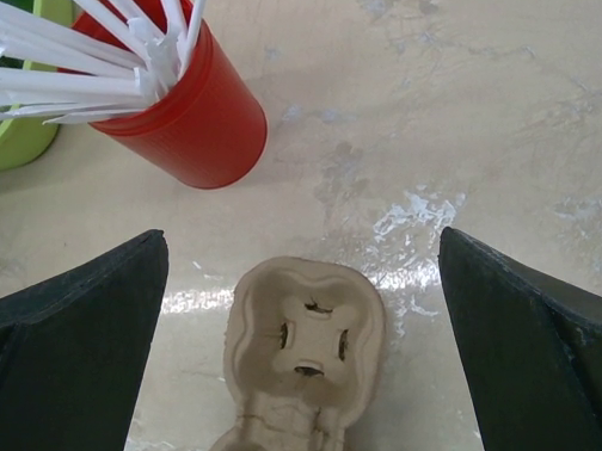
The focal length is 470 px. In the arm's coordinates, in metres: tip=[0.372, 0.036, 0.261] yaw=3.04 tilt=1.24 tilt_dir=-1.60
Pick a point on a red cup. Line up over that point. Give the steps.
Red cup: at (204, 134)
Where the gripper would land: (361, 299)
Offset right in the image ≈ -0.106 m
Offset up in the image ≈ 0.117 m
Image right, in the arm's axes = (cos(yaw), sin(yaw)) = (cos(3.04), sin(3.04)) = (-0.995, 0.101)
Image up, in the arm's axes = (-sin(yaw), cos(yaw)) = (-0.101, -0.995)
Move = offset right · image right + offset up · image up = -0.106 · (-0.995, 0.101) + 0.117 · (-0.101, -0.995) = (0.094, -0.127) m
Target = tip + move = (0.372, 0.036) + (0.094, -0.127) = (0.466, -0.091) m
Distance to move = √(0.094² + (-0.127)²) = 0.158 m
Lined up before the move (within 0.02 m)? 0.158 ≥ 0.02, so no
